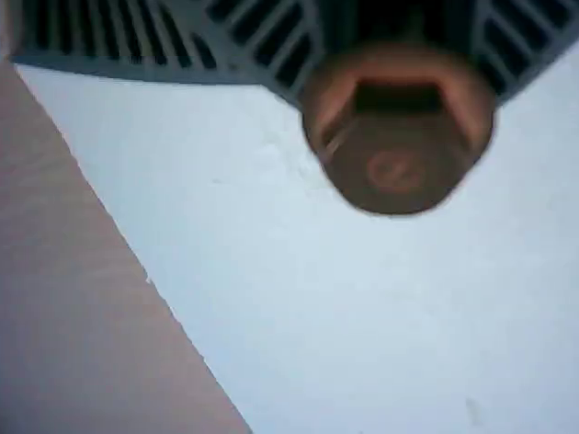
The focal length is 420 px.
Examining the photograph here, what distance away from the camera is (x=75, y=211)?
19.0cm

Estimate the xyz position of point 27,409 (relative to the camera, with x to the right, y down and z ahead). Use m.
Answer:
(-0.096, 0.070, 0.151)

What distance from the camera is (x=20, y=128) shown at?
17.7 cm

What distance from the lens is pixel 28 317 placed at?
16.4cm

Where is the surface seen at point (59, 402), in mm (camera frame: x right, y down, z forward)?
(-87, 70, 158)

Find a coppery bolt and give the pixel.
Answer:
(395, 147)

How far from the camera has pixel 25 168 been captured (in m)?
0.180

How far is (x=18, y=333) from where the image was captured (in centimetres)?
16.0

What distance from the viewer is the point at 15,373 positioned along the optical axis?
154 millimetres

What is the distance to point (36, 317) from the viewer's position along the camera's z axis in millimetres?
166

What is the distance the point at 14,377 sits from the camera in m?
0.153
